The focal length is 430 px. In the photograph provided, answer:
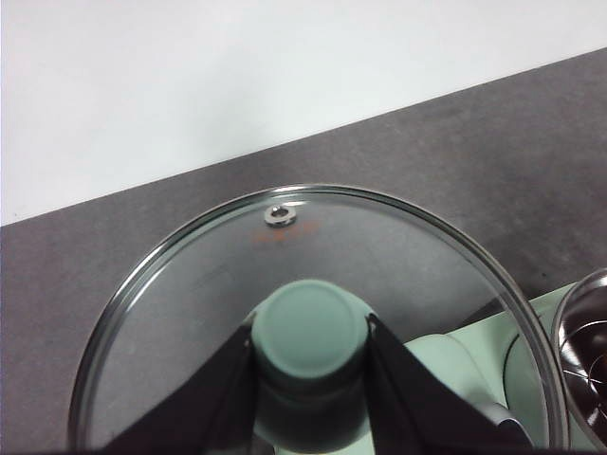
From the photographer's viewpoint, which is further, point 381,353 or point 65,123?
point 65,123

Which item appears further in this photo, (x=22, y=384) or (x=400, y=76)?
(x=400, y=76)

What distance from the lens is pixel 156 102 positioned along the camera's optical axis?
45.2 centimetres

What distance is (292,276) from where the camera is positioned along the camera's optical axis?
17.7 cm

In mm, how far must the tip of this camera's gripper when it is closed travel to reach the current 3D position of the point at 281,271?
58

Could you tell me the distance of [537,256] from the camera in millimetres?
479

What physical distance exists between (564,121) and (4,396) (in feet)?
2.37

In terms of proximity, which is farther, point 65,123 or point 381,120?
point 381,120

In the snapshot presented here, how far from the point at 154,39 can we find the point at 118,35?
3.1 centimetres

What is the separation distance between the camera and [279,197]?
0.590ft

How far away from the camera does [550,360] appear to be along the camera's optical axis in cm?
14.6

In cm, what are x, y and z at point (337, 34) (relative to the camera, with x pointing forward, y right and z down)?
(46.9, 2.9, -21.0)

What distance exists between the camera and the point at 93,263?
482 millimetres

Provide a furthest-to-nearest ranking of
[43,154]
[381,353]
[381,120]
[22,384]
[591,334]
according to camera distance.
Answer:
[381,120], [43,154], [22,384], [591,334], [381,353]

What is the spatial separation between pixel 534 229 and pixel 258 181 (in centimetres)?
33.1

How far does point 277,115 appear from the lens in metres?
0.53

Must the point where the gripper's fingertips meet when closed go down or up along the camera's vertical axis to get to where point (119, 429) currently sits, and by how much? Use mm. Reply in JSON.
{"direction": "down", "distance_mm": 38}

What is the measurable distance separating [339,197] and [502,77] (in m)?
0.56

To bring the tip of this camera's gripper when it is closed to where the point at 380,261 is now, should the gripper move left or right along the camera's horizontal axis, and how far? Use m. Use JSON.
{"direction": "right", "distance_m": 0.028}

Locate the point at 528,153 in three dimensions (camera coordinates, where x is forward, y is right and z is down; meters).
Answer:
(0.555, 0.280, -0.096)

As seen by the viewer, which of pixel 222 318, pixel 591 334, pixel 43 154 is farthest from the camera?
pixel 43 154

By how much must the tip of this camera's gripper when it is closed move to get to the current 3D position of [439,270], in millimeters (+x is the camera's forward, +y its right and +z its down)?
(45, 49, -13)

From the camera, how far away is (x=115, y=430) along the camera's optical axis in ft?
0.47

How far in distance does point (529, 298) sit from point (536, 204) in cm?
12.5

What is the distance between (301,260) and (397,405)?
0.10 metres

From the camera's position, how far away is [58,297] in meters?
0.46

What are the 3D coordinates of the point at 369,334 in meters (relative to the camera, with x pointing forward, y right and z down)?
(0.106, 0.014, 0.026)
